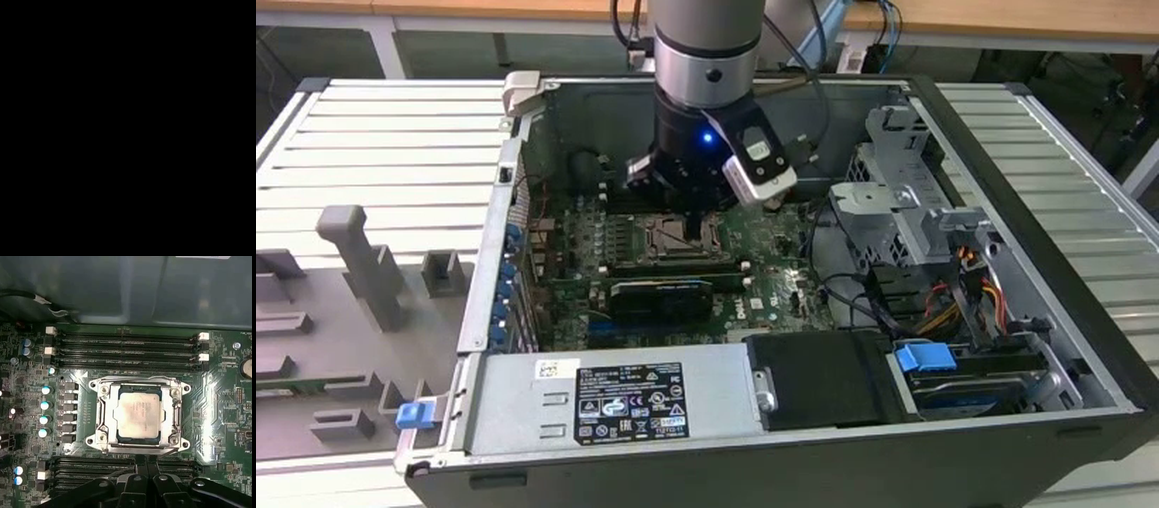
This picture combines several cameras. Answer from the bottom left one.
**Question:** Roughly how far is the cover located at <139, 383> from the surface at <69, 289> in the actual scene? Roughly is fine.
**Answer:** 10 cm

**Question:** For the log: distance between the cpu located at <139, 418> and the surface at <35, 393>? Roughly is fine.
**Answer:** 11 cm

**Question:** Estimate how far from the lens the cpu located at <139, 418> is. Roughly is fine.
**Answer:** 20 cm

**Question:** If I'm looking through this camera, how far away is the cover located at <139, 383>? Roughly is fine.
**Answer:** 21 cm

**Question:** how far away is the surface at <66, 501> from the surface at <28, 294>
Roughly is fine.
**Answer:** 15 cm

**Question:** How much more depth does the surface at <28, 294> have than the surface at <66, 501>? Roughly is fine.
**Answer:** 8 cm

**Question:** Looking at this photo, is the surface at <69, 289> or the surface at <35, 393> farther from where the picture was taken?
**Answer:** the surface at <35, 393>

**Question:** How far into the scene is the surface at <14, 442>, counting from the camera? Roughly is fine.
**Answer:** 20 cm

